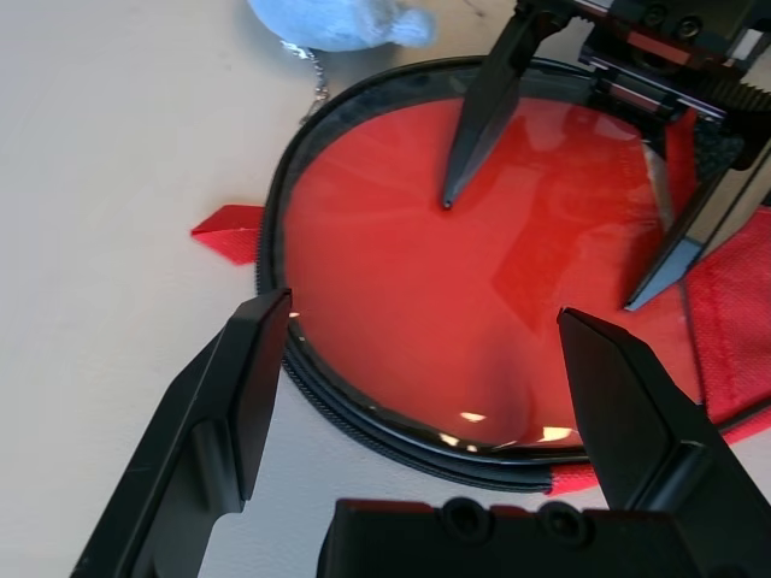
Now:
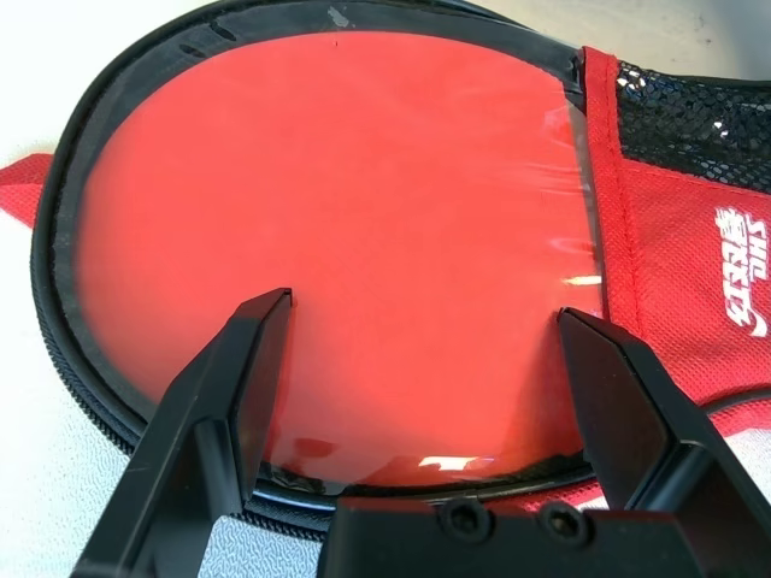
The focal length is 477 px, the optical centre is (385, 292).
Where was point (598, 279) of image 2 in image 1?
[680, 292]
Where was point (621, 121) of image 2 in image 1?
[697, 161]
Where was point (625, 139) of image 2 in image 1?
[701, 176]
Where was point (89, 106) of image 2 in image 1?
[283, 169]
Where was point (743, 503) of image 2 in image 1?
on the gripper
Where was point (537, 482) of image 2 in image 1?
hidden
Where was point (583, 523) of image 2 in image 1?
on the gripper
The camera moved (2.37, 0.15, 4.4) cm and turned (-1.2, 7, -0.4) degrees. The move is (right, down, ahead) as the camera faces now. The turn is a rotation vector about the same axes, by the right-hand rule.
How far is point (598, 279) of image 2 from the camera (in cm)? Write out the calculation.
In image 1: (680, 292)
Lens distortion: small
With the camera's turn undone = (680, 292) rotated by (1.2, -7, 0.4) degrees = (605, 284)
Shift in x = 605 − 598 = 7 px, too small to triangulate
Depth by eye ≈ 13.5 cm
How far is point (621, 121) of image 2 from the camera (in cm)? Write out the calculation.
In image 1: (697, 161)
Lens distortion: small
With the camera's turn undone = (697, 161) rotated by (1.2, -7, 0.4) degrees = (622, 161)
Shift in y = 161 − 121 = 40 px
Pixels from centre = 161 − 292 = -131 px
Depth = (focal length × move down − pixels from centre × move ahead) ÷ shift = (477 × 0.15 − (-131) × 4.4) ÷ 40 = (71.55 − (-576.4)) ÷ 40 = 647.95 ÷ 40 = 16.2 cm
